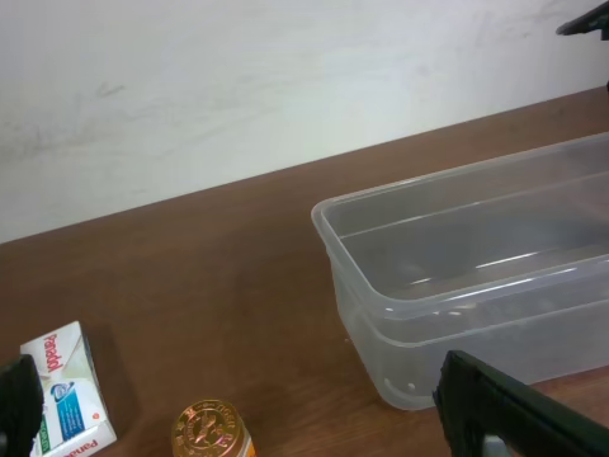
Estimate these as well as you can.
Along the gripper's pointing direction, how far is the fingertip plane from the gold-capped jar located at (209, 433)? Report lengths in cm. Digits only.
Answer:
7.7
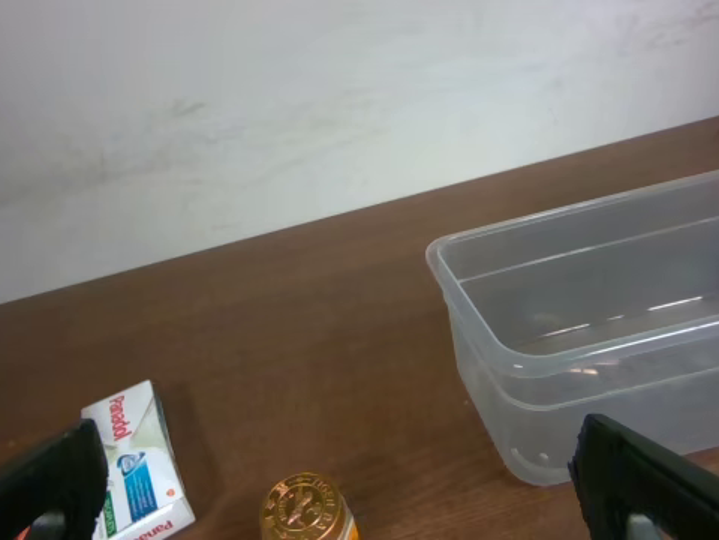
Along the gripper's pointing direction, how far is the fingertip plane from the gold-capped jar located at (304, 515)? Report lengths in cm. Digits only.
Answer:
7.7
